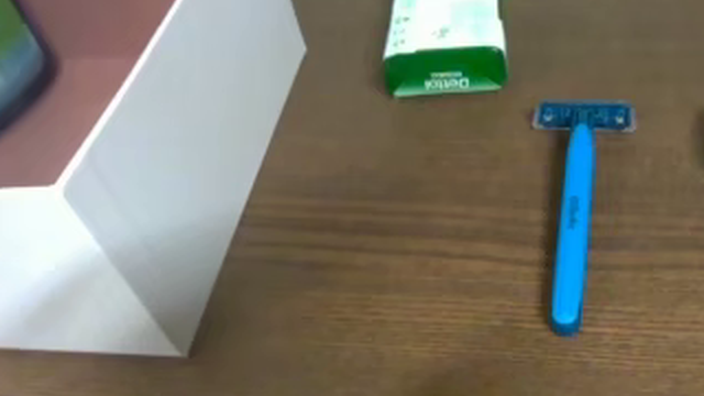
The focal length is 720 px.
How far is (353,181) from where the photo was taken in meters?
0.317

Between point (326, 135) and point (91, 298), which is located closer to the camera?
point (91, 298)

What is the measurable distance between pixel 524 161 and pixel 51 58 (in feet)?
0.876

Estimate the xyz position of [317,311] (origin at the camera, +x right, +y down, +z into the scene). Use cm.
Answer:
(-1.2, 4.3, 27.4)

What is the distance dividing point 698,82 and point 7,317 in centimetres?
30.0

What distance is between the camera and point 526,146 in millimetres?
309

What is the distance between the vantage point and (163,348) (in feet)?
0.879

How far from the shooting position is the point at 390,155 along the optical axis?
1.064 feet

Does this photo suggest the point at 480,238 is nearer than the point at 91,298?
No

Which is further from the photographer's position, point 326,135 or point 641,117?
point 326,135

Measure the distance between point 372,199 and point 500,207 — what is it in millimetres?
55

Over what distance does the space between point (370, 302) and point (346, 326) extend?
1.3 centimetres

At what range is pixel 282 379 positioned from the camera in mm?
258

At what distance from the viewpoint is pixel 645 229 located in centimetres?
26.4

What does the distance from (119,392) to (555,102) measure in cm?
21.3

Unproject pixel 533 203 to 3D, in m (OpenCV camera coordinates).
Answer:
(0.075, 0.002, 0.286)

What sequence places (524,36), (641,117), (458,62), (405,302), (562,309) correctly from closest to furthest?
(562,309) → (405,302) → (641,117) → (458,62) → (524,36)

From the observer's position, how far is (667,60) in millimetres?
328

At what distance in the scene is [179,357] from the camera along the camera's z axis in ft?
0.898

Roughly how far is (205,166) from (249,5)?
0.083m

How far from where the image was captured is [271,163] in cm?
33.7

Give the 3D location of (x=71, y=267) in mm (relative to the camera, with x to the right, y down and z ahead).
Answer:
(-86, 22, 233)

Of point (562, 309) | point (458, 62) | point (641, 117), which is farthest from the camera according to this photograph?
point (458, 62)
